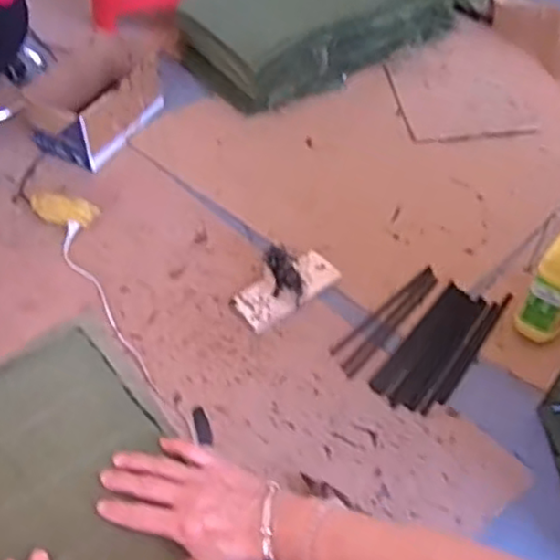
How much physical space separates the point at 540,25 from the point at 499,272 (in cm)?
71.9

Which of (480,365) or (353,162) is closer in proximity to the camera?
(480,365)

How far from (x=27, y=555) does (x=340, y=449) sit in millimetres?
584

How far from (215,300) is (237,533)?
0.730m

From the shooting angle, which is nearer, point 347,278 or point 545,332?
point 545,332

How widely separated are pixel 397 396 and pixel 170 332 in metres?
0.402

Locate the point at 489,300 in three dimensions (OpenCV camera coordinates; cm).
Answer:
(35.7, 3.9, 118.7)

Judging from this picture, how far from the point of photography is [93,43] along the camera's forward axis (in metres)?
1.503

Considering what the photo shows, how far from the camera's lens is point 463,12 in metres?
1.789

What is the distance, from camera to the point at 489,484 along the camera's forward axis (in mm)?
974

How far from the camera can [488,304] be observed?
1.179 meters

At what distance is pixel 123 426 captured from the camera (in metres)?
0.575

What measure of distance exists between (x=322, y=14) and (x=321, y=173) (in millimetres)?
327

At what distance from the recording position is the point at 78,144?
1398 mm

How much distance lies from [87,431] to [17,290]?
668 mm

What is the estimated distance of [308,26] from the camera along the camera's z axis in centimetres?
144.7

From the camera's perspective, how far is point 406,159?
56.54 inches

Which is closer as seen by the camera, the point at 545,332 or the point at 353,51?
the point at 545,332

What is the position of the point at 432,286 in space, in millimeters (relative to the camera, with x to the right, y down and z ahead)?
(267, 16, 1214)

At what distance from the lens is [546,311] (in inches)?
41.91

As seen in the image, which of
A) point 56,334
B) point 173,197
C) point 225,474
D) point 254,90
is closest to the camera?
point 225,474

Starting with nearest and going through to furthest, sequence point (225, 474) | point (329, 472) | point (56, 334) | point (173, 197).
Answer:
point (225, 474), point (56, 334), point (329, 472), point (173, 197)

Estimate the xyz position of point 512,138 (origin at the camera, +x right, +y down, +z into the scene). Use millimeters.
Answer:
(479, -288, 1465)
